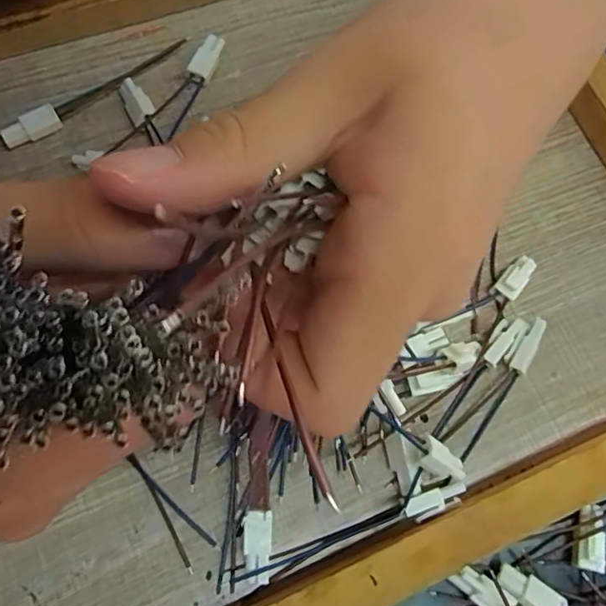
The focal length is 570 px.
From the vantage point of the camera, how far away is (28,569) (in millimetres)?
210

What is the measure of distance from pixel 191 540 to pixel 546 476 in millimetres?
138

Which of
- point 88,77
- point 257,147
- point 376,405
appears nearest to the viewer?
point 257,147

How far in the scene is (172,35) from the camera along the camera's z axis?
0.287 meters

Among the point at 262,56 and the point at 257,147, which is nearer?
the point at 257,147

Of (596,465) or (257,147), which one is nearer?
(257,147)

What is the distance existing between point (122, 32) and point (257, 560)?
25.1 cm

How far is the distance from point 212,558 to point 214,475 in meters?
0.030

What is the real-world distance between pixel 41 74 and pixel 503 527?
284 millimetres

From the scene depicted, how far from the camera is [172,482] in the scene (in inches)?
8.74

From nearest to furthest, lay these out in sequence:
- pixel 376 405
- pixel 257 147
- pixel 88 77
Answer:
pixel 257 147, pixel 376 405, pixel 88 77

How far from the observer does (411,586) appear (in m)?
0.202

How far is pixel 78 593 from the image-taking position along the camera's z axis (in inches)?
8.27

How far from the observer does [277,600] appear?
0.198 m

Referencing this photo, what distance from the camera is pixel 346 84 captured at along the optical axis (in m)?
0.130

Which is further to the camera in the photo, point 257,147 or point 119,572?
point 119,572

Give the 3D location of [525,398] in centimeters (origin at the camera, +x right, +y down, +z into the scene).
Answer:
(9.5, 4.1, 24.5)

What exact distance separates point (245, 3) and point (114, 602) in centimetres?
28.2

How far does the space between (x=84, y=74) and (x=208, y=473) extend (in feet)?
0.648

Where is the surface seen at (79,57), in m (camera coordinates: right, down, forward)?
(-0.109, -0.120, 0.276)

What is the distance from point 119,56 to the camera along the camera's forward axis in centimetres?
27.9

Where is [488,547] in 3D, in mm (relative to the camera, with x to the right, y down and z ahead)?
(67, 89, 208)

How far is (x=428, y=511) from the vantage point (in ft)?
0.720
